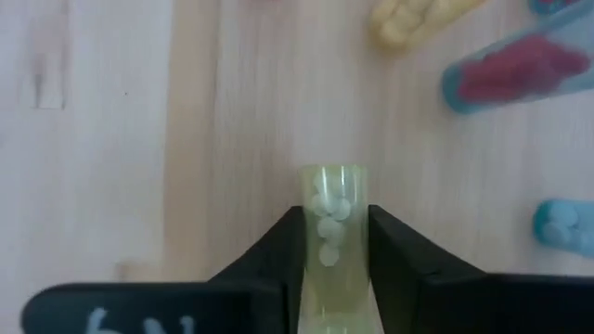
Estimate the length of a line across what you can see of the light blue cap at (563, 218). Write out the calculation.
True span ≈ 2.1 cm
Opposite edges: (563, 199), (563, 250)
Span in the image = 250 - 199 = 51 px
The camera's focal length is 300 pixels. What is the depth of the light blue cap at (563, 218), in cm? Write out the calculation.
Depth = focal length × true span / span in the image = 300 × 2.1 / 51 = 12.4 cm
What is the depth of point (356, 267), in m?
0.098
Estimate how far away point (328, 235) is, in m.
0.097
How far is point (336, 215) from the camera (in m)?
0.097
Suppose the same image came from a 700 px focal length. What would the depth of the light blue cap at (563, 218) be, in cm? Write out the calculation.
Depth = focal length × true span / span in the image = 700 × 2.1 / 51 = 28.8 cm
